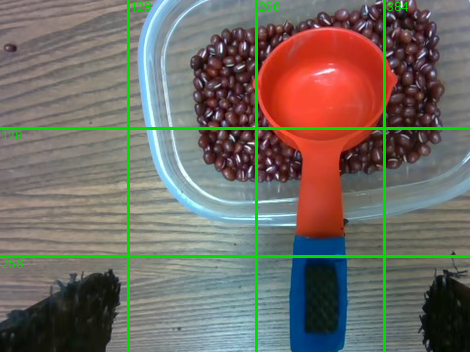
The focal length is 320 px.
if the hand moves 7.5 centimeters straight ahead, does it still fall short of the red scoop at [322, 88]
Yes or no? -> Yes.
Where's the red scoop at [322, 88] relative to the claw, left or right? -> Right.
